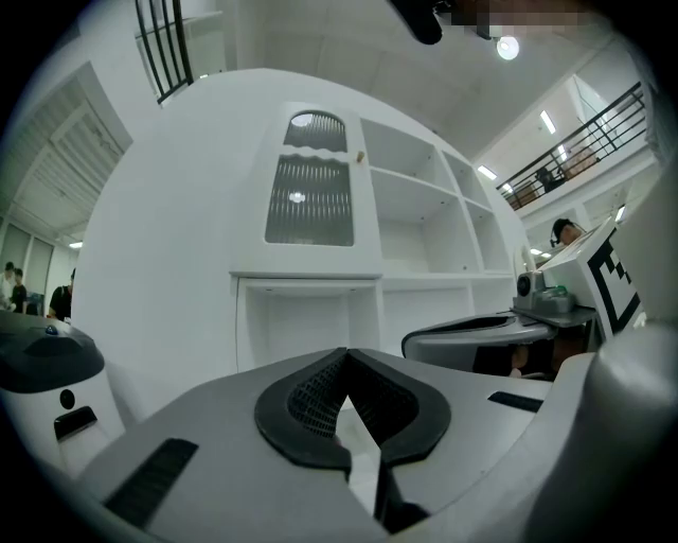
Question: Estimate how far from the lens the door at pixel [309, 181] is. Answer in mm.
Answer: 339 mm

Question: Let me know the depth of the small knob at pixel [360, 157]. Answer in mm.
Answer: 373 mm

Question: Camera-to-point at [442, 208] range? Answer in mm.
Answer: 577 mm

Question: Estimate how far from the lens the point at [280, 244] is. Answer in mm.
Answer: 281 mm

